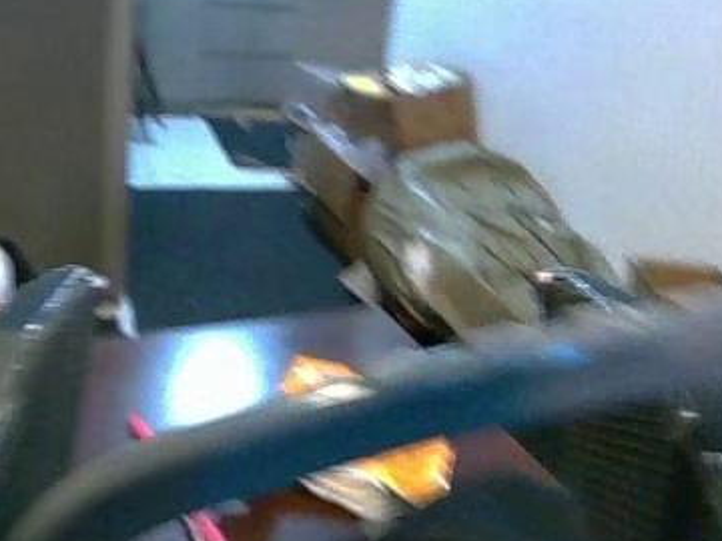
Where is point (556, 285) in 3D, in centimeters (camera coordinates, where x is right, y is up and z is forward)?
(2.7, -0.2, 11.8)

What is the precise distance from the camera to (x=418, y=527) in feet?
1.531

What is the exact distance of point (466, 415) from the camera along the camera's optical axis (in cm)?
7.4

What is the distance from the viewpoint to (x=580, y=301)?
4.39 inches

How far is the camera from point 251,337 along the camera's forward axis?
2.168 ft

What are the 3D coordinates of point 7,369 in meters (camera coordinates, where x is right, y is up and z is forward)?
(-0.034, -0.010, 0.076)

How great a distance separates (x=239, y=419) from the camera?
0.070 metres

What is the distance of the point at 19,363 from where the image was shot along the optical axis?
7.6 centimetres

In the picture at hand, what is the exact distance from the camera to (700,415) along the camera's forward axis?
0.082 meters

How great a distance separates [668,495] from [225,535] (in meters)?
0.394

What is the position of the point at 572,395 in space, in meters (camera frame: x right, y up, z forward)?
(0.018, -0.011, 0.076)

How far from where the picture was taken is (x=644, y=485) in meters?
0.087

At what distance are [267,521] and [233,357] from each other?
0.185 meters

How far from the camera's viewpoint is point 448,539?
0.461 metres
